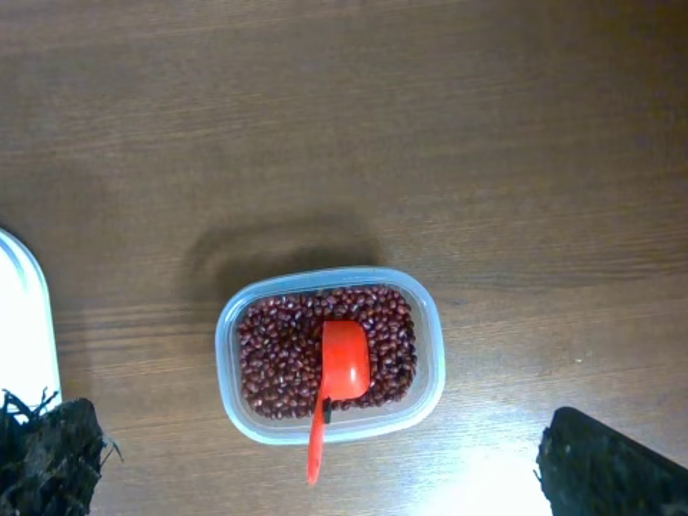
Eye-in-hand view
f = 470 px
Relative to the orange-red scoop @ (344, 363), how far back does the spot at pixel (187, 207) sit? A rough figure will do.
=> 76 millimetres.
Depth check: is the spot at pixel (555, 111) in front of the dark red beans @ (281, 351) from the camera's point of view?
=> No.
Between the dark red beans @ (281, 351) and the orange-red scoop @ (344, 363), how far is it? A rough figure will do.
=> 53 millimetres.
